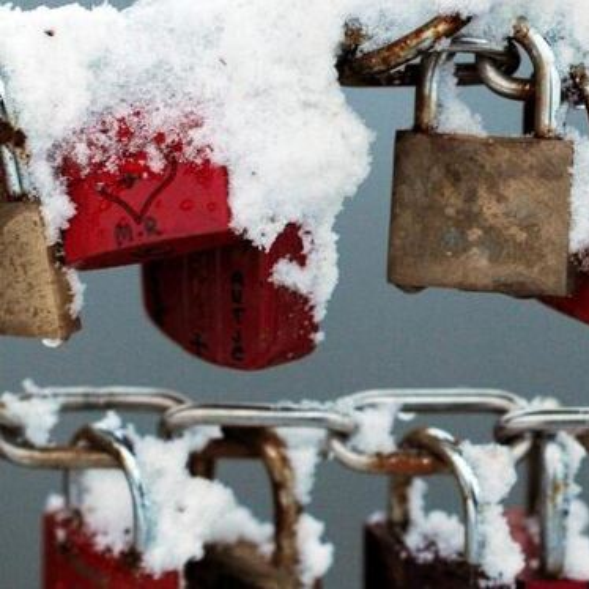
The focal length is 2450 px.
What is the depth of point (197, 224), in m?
0.478
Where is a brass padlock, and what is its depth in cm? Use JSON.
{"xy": [484, 196], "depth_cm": 48.1}
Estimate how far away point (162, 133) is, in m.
0.480
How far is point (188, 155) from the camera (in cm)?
48.0
